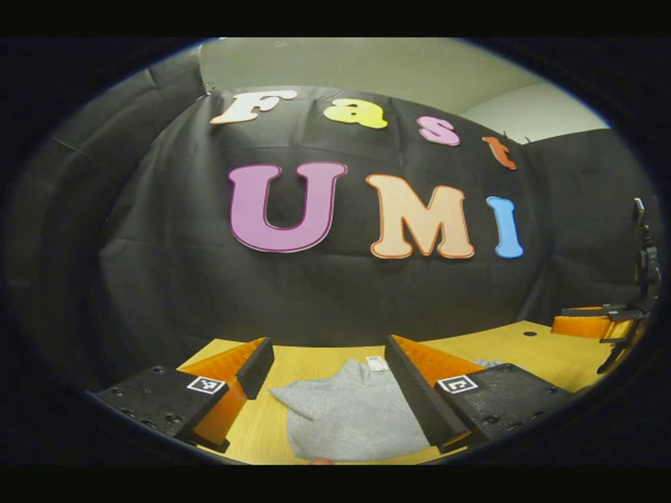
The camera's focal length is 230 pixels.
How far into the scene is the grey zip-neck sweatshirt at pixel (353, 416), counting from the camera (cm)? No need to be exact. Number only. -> 27
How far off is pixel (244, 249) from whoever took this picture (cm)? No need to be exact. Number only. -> 53
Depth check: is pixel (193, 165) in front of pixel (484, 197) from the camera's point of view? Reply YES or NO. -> YES.
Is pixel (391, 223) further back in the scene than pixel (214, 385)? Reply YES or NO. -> YES.
